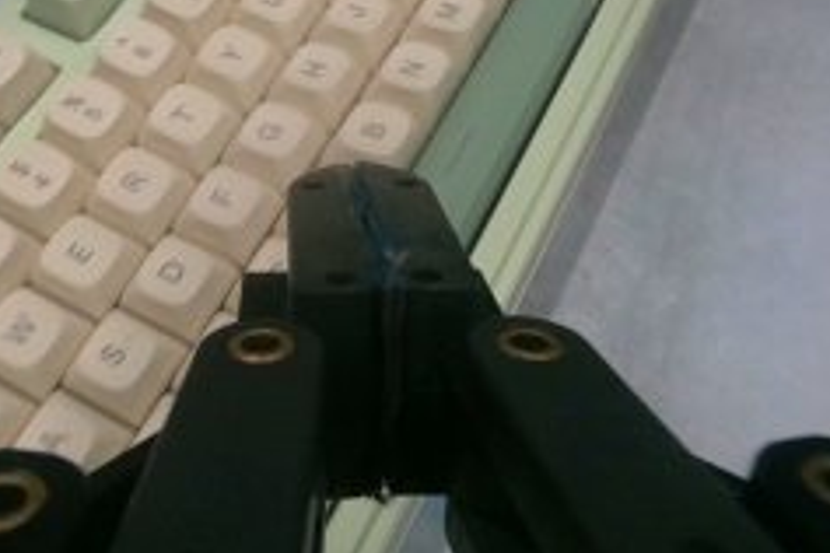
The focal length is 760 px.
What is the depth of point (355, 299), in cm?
8.3
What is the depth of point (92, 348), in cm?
14.0
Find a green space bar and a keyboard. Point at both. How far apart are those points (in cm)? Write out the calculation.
Green space bar: at (495, 113), depth ≈ 15.9 cm
Keyboard: at (281, 15), depth ≈ 17.4 cm
Offset across the image ≈ 5.2 cm
Depth offset = 17.4 - 15.9 = 1.5 cm
Distance = √(offset across the image² + depth offset²) = √(5.2² + 1.5²) = 5.4 cm
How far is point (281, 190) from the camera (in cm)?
15.7
